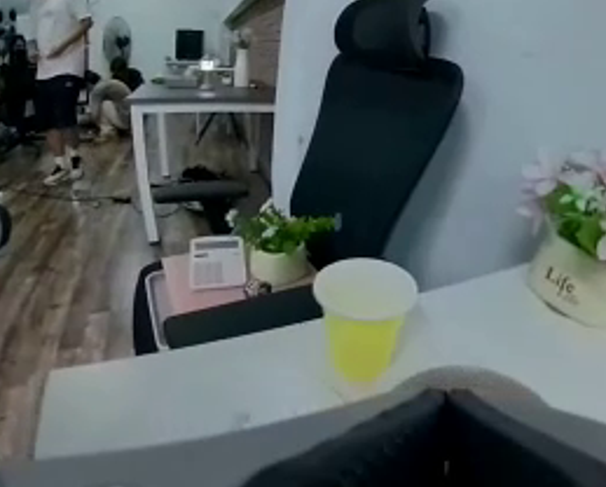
Question: I need to know: is the spot at 572,263 over 160mm from the camera?
Answer: Yes.

Question: what depth is the spot at 167,50 at
Give it in mm.
Answer: 4824mm.

Question: I need to know which of the spot at 242,83 and the spot at 148,5 is farther from the camera.
Answer: The spot at 148,5.

